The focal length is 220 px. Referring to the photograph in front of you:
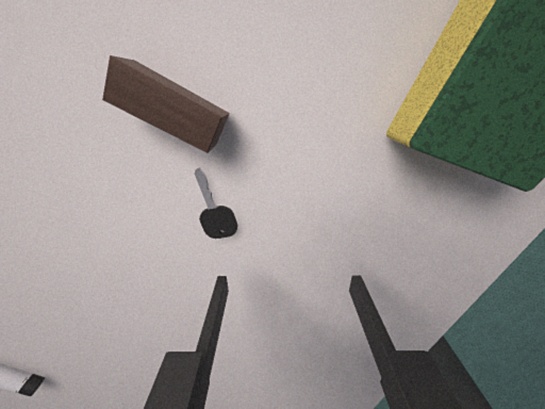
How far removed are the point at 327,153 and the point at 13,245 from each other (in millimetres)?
260

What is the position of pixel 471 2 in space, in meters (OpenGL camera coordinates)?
(0.089, 0.091, -0.101)

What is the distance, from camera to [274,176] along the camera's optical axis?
0.15m

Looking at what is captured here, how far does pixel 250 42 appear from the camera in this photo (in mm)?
119

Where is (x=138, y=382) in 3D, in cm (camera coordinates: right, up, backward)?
(-16.8, -22.4, -28.3)

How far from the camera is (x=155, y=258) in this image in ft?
0.62

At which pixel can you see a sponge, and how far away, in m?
(482,94), 0.099 m

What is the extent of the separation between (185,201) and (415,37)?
0.552ft

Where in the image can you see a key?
[214, 213]

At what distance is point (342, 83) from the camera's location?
0.13 meters

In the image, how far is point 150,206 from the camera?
0.543 ft

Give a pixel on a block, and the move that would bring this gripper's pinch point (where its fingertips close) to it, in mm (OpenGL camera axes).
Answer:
(163, 103), offset (-66, 104, 40)

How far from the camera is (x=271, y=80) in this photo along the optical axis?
5.00 inches

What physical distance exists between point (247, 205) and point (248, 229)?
21 millimetres

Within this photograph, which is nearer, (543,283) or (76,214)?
(76,214)

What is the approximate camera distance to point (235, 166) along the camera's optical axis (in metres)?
0.15

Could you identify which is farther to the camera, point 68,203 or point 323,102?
point 68,203

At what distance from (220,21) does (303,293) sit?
20.4 centimetres

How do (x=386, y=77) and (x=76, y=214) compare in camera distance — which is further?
(x=76, y=214)

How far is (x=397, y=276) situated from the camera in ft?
0.64
